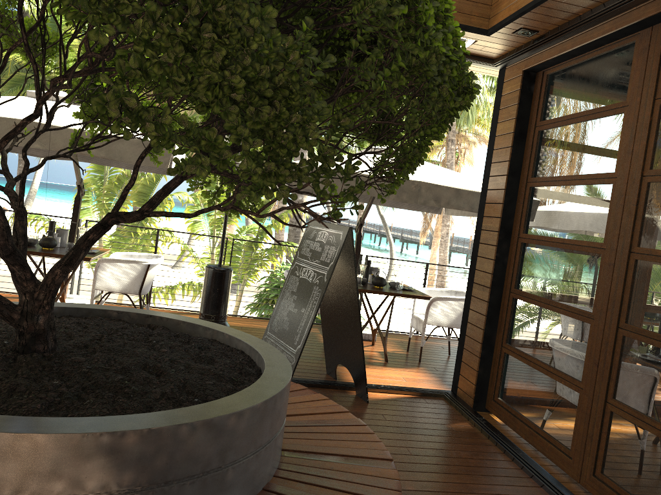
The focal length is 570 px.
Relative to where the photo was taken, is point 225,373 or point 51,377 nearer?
point 51,377

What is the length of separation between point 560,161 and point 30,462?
388cm

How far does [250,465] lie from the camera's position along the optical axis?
1.81 meters

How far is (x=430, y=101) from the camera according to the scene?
151 cm

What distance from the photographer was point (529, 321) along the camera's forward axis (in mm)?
4340

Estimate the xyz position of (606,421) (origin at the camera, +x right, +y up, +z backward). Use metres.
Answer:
(1.63, -1.09, -3.38)

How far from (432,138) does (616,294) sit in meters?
2.23

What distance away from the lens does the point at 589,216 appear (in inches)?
150

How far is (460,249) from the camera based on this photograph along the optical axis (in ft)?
194

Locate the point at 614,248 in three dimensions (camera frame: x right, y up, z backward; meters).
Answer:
(1.73, -0.07, -3.49)

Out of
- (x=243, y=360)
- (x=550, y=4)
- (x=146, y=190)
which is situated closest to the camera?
(x=243, y=360)

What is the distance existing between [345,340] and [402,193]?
1.42m

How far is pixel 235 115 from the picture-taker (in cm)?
107

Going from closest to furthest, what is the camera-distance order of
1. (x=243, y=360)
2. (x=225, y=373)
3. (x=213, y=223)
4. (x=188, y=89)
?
(x=188, y=89)
(x=225, y=373)
(x=243, y=360)
(x=213, y=223)

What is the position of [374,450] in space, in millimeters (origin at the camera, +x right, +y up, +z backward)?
(180, -886, -2362)

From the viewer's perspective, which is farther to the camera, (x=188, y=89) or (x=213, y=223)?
(x=213, y=223)

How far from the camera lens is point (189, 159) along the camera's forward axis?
3.88 feet

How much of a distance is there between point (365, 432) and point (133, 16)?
2027 millimetres

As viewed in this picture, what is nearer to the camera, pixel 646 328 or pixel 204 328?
pixel 204 328

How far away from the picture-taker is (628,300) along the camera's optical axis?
10.9 feet

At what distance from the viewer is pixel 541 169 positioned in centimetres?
445

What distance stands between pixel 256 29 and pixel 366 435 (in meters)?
1.99

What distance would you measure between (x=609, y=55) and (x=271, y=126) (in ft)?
11.4
